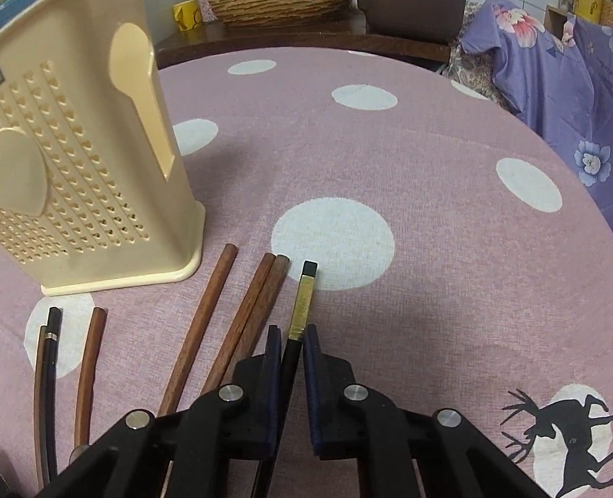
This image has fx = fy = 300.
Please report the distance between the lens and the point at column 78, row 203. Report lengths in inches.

4.2 inches

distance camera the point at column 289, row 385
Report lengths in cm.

12.2 centimetres

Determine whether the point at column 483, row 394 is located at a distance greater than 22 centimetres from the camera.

no

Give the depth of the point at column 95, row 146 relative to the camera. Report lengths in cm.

8.7 centimetres

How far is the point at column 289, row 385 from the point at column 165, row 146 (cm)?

12.7 centimetres

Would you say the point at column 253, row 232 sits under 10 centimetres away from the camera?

no

